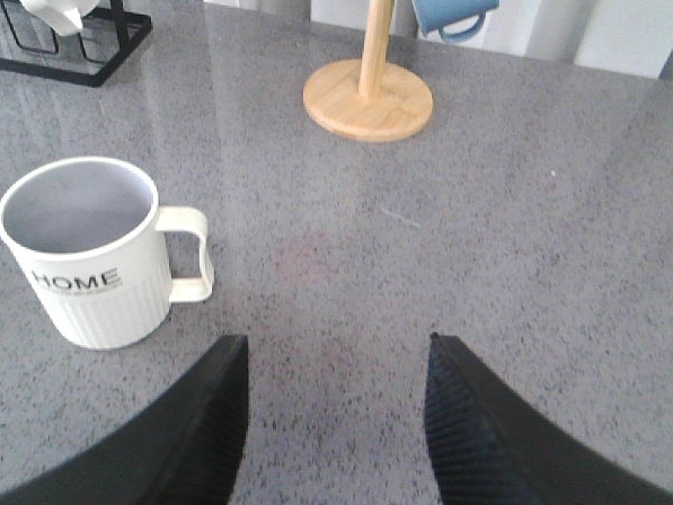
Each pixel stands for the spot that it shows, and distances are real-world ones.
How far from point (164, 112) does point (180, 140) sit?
0.05 m

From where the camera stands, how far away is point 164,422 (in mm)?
79

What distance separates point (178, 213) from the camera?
0.33 metres

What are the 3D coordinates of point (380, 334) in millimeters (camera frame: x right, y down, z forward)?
(30, 57, 385)

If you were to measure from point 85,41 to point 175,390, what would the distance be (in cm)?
60.0

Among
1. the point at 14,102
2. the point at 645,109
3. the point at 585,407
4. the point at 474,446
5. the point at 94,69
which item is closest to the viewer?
the point at 474,446

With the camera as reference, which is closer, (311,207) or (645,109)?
(311,207)

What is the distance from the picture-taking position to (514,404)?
0.09 metres

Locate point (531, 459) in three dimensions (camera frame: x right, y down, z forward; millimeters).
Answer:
(25, 26, 71)

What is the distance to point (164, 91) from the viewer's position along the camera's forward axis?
547 millimetres

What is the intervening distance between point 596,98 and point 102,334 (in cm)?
54.3

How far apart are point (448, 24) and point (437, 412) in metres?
0.45

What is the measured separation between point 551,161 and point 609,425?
10.28 inches

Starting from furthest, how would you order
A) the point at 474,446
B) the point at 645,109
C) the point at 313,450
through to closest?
1. the point at 645,109
2. the point at 313,450
3. the point at 474,446

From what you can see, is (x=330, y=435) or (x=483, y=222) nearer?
(x=330, y=435)

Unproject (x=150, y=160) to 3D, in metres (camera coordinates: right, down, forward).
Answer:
(-0.161, -0.080, 0.481)

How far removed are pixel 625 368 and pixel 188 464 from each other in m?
0.38

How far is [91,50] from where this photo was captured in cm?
57.3

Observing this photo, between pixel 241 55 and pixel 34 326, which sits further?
pixel 241 55

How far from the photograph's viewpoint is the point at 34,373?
346 millimetres

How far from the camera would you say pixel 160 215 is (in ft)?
1.05

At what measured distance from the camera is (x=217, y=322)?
0.38m

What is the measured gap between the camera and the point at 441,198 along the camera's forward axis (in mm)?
481
